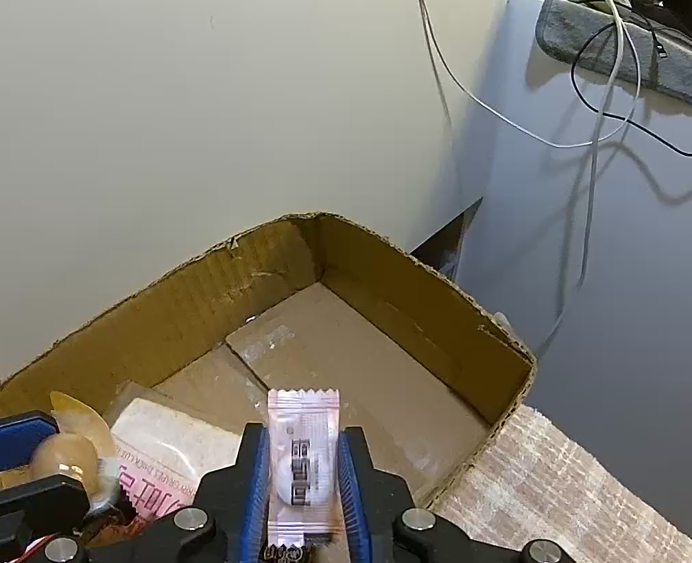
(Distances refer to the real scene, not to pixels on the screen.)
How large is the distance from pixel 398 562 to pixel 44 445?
0.362ft

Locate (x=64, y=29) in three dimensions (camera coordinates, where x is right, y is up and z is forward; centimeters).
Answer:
(-13.0, 12.9, 14.4)

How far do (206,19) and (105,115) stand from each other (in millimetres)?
80

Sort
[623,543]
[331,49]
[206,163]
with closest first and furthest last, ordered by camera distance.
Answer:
[623,543] → [206,163] → [331,49]

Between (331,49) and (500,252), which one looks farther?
(500,252)

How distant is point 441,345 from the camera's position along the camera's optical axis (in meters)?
0.225

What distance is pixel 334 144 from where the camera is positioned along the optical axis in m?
0.336

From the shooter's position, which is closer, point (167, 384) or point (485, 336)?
point (485, 336)

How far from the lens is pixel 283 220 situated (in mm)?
250

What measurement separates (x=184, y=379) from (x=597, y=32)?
0.539 meters

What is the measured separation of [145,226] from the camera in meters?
0.241

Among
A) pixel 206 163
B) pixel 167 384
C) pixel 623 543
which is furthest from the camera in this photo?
pixel 206 163

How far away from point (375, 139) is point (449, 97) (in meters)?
0.126

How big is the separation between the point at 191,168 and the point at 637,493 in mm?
890

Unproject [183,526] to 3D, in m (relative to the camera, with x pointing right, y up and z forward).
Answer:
(-0.031, -0.047, 0.067)

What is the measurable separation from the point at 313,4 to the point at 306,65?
47 millimetres

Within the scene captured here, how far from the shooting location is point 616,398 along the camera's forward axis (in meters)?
0.583

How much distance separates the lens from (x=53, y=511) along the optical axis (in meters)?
0.081

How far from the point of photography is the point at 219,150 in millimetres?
257

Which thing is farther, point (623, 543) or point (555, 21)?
point (555, 21)

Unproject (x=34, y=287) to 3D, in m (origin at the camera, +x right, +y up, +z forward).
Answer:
(-0.177, 0.002, 0.194)

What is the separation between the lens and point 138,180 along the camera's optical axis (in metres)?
0.223

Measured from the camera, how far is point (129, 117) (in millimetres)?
199
